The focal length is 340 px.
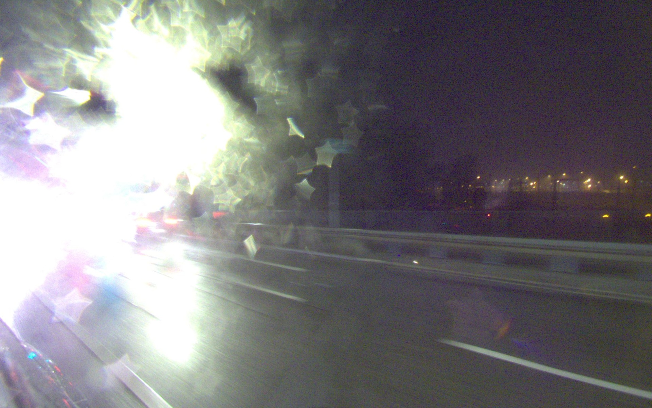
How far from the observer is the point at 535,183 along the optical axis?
3605 cm

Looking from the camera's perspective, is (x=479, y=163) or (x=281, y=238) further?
(x=479, y=163)

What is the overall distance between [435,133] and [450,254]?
48651 millimetres

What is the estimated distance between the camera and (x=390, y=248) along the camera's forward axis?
10.4 m

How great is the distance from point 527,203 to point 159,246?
36.9 metres

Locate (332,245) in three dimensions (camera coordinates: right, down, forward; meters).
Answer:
(0.36, 1.32, 10.84)

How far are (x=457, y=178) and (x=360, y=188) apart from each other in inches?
2034

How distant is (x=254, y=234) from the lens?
17003 millimetres

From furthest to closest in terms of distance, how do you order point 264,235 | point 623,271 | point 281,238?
point 264,235, point 281,238, point 623,271

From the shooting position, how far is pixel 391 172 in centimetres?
2557

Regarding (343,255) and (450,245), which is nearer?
(450,245)

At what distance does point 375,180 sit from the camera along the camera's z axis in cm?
1992

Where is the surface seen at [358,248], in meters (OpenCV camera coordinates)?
(1.11, 1.30, 10.00)

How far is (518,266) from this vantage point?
721 centimetres

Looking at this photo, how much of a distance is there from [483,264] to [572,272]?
1.61m

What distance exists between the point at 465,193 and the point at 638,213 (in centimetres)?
6238

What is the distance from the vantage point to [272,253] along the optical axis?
12761mm

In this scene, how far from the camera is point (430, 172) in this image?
1995 inches

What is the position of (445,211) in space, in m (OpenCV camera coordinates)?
(4.12, 0.28, 11.25)

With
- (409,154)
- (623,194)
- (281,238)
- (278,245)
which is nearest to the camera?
(278,245)

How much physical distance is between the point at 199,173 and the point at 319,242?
16.7 meters

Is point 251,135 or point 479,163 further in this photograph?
point 479,163

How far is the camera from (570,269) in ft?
21.8
